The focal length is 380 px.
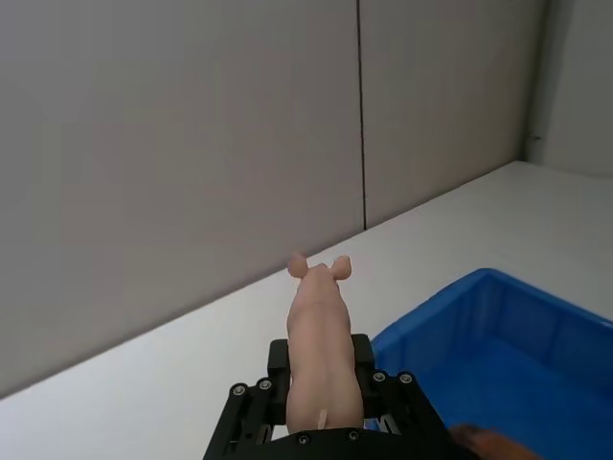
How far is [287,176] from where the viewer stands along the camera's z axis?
465 millimetres

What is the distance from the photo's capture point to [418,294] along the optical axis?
430 mm

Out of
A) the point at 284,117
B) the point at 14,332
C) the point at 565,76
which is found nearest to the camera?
the point at 14,332

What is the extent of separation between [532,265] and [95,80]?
509mm

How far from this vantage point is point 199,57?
1.182 ft

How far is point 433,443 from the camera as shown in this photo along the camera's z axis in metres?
0.124

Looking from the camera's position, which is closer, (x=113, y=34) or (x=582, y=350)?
(x=582, y=350)

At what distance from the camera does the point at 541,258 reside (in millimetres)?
474

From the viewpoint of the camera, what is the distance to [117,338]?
0.397 metres

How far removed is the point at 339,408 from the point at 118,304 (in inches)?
12.70

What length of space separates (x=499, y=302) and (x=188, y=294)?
1.066 ft

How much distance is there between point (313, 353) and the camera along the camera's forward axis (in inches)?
6.05

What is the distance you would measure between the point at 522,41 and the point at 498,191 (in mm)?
267

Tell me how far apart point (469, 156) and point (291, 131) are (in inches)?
15.35

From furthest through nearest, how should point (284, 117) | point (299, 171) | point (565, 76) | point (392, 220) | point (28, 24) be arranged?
1. point (565, 76)
2. point (392, 220)
3. point (299, 171)
4. point (284, 117)
5. point (28, 24)

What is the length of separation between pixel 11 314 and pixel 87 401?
0.103m

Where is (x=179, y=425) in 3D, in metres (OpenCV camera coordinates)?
(-0.104, 0.163, 0.304)

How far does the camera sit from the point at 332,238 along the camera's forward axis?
545 millimetres

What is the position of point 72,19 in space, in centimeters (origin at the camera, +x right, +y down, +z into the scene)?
(-18.6, -16.2, 29.5)

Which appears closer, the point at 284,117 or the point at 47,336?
the point at 47,336

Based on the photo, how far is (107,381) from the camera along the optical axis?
0.342 metres

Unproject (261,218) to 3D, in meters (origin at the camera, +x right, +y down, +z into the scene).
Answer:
(-0.057, -0.007, 0.462)

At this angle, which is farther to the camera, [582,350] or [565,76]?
[565,76]
